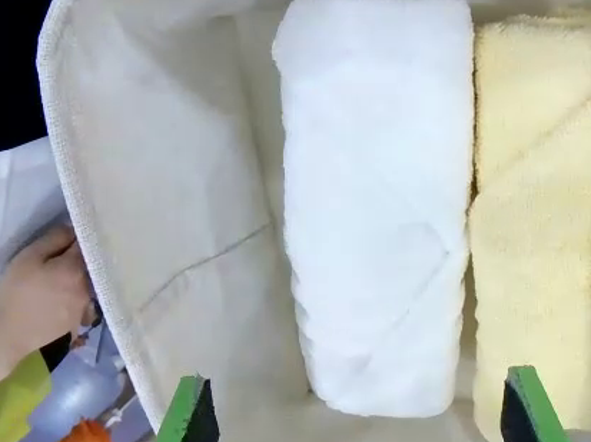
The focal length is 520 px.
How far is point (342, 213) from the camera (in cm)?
21.4
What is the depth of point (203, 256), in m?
0.241
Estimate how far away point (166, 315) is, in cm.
21.6
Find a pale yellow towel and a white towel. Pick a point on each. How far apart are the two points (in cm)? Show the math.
Pale yellow towel: pixel (563, 219), depth ≈ 19.2 cm
White towel: pixel (377, 190), depth ≈ 20.6 cm
Difference in the image plane ≈ 7.4 cm
Depth difference = 20.6 − 19.2 = 1.4 cm
Distance = √(difference in the image plane² + depth difference²) = √(7.4² + 1.4²) = 7.5 cm
